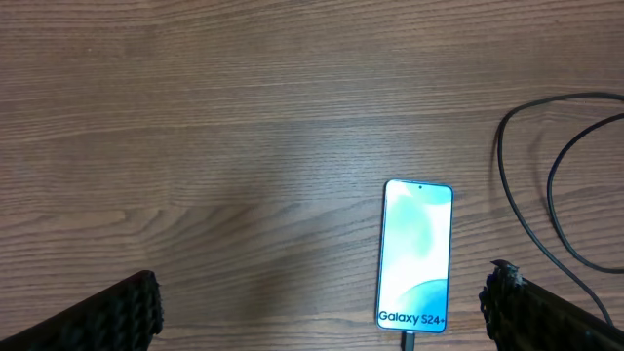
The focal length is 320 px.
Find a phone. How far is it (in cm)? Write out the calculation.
Pixel: (414, 261)
Edges: (410, 330), (419, 182)
Size in pixels = √((419 - 410)² + (330 - 182)²) = 148 px
Physical size ≈ 15.7 cm
Depth = focal length · physical size / size in pixels = 320 · 15.7 / 148 = 33.9 cm
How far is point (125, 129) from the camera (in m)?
0.349
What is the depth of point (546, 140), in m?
0.370
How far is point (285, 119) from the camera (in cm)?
35.8
